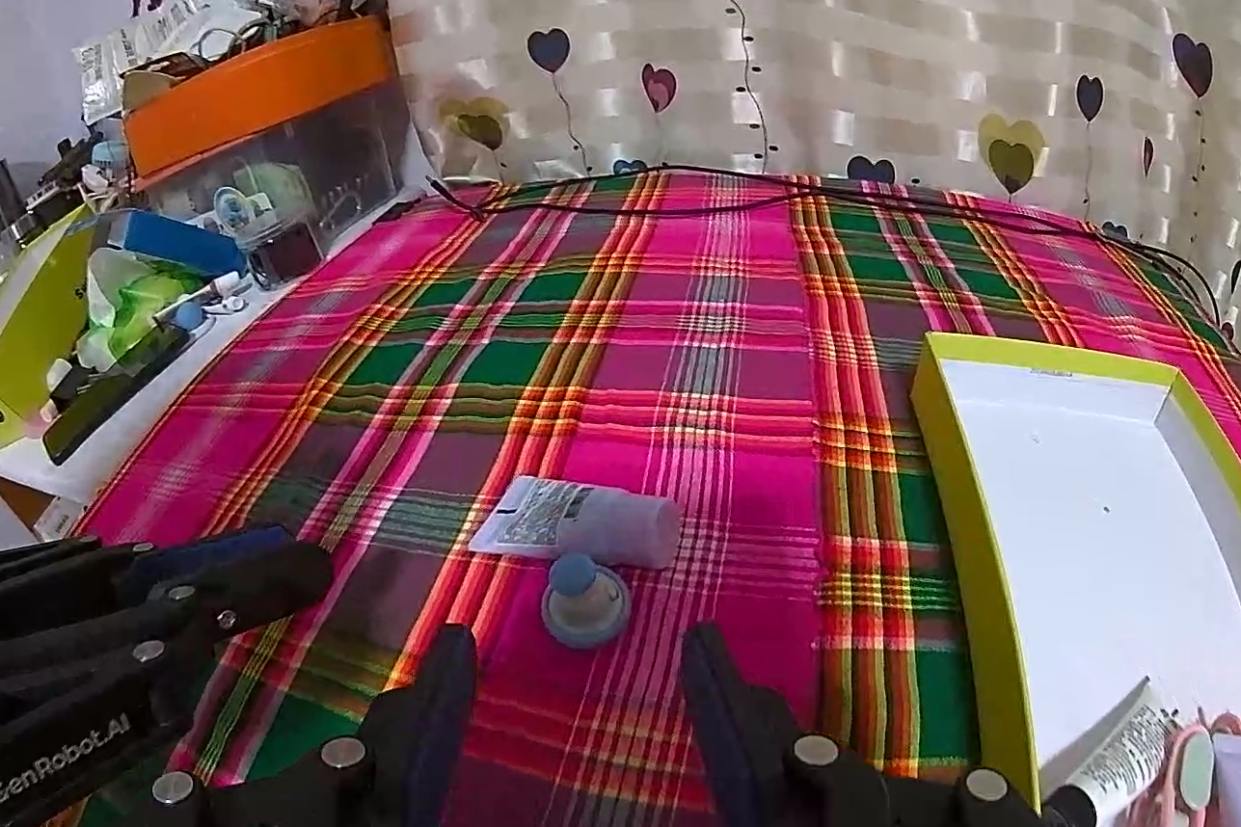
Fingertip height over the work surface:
42 mm
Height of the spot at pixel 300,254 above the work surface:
17 mm
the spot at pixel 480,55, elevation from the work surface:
138 mm
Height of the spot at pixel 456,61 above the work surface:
138 mm
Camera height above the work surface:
159 mm
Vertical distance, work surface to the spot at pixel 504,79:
108 mm
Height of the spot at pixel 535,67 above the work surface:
114 mm
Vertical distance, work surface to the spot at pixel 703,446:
0 mm
